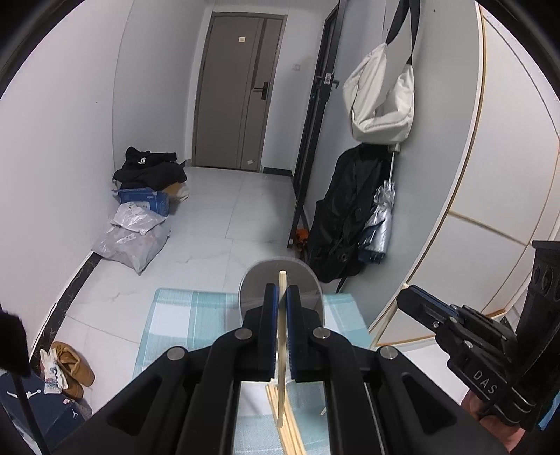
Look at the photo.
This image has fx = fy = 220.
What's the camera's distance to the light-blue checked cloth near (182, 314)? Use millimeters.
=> It's 375 millimeters away.
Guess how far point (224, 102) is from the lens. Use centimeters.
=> 205 centimeters, roughly.
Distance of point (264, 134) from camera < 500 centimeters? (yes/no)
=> yes
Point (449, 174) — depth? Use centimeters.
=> It's roughly 33 centimeters from the lens.
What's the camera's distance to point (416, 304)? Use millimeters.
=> 130 millimeters or so.
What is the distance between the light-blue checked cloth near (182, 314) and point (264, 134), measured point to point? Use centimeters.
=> About 237 centimeters apart.
